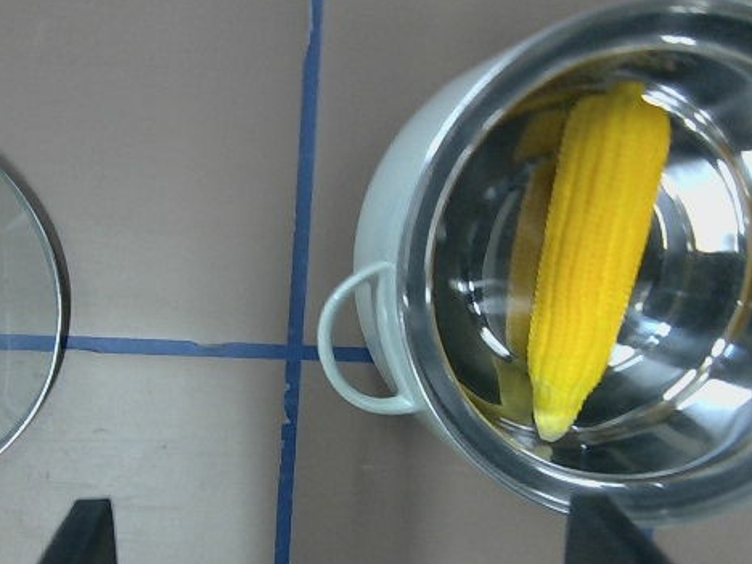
Tell me the sideways distance I'd have to cover to line up with the pot at (677,436). A rough figure will do.
19 centimetres to the right
The pot at (677,436): how far in front of the fingers, along the direction the hand points? A rough figure will do.
About 23 centimetres
